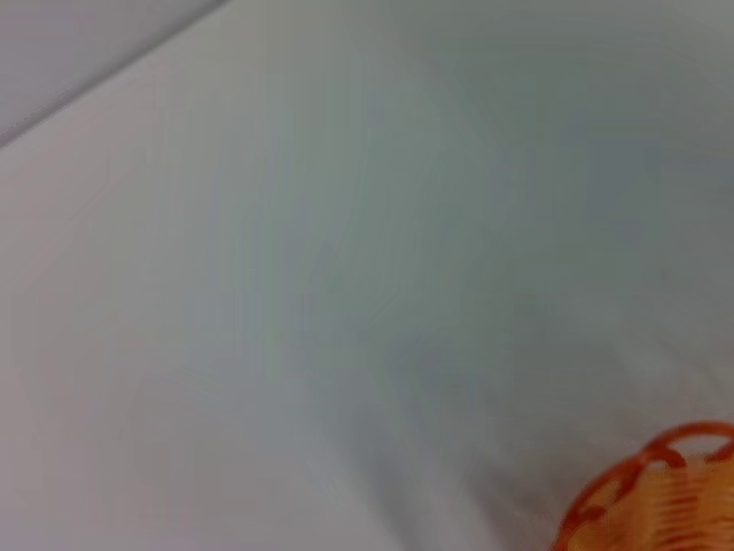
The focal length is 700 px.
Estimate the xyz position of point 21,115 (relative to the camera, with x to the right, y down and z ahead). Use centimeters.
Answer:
(-13.8, -6.7, 28.9)

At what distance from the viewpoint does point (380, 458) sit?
24.0cm

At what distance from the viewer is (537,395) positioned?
0.804 feet

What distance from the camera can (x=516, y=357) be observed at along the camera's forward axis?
9.86 inches

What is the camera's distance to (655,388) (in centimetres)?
24.4

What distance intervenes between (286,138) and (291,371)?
0.322 ft

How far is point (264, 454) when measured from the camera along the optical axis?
242mm

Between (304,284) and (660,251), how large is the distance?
0.133m

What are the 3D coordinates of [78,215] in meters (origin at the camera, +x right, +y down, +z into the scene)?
(-0.111, -0.025, 0.279)

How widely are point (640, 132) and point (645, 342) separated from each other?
0.088 meters

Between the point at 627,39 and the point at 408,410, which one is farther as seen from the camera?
the point at 627,39

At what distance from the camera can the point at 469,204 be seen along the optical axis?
10.75 inches

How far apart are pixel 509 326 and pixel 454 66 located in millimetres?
116

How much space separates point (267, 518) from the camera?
234 millimetres

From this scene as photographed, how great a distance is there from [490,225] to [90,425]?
6.44 inches

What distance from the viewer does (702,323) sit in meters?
0.252

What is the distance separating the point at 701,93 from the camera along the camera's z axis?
0.287 meters

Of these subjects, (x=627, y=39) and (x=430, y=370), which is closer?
(x=430, y=370)

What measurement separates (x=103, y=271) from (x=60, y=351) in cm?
3.4

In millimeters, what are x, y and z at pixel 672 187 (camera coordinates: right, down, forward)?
(121, -35, 272)
